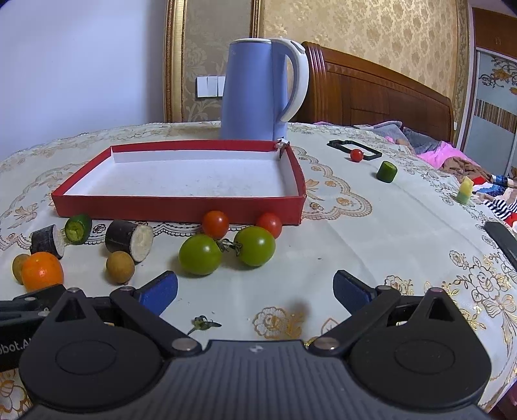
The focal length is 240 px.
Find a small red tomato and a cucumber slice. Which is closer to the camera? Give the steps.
Small red tomato: pixel (270, 222), depth ≈ 23.0 cm
Cucumber slice: pixel (78, 228), depth ≈ 20.3 cm
Depths: 20.3 < 23.0
Closer to the camera: cucumber slice
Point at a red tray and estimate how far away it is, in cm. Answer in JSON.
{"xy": [160, 181], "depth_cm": 32.9}
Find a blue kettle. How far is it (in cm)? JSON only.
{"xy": [257, 110], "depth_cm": 43.9}
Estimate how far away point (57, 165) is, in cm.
39.0
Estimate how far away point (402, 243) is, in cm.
24.0
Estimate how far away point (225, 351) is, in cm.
5.4
